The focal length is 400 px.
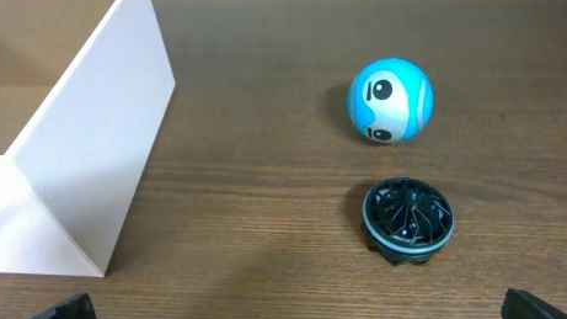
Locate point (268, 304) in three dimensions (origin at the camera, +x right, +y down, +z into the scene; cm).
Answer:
(-0.8, 8.2, 22.2)

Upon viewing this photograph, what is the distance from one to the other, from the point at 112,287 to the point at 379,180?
0.605 feet

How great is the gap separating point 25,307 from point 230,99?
0.687 feet

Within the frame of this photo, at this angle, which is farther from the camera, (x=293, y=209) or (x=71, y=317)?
(x=293, y=209)

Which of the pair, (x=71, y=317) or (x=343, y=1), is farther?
(x=343, y=1)

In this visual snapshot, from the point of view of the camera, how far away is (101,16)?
12.40 inches

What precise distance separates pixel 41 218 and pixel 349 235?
0.170 metres

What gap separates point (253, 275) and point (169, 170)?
107 mm

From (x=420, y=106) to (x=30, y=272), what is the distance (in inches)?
10.46

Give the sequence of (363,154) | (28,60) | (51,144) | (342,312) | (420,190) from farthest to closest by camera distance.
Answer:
(28,60), (363,154), (420,190), (342,312), (51,144)

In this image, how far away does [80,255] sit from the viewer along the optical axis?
8.58 inches

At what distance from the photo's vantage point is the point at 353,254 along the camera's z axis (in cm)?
24.1

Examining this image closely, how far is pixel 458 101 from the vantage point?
33.2 centimetres

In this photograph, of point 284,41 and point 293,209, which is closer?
point 293,209

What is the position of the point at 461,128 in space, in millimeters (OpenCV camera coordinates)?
(140, -24, 310)

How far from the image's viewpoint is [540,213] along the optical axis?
0.254 meters

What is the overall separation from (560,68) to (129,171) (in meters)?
0.377

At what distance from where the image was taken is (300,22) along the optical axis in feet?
1.408

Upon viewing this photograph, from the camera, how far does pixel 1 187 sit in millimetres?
175

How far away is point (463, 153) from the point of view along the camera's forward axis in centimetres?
29.3

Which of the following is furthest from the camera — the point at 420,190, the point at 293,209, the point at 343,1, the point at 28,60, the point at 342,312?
the point at 343,1

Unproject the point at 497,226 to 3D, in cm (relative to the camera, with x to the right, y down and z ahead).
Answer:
(13.6, 4.2, 25.0)

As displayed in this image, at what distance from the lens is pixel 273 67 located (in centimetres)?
37.6
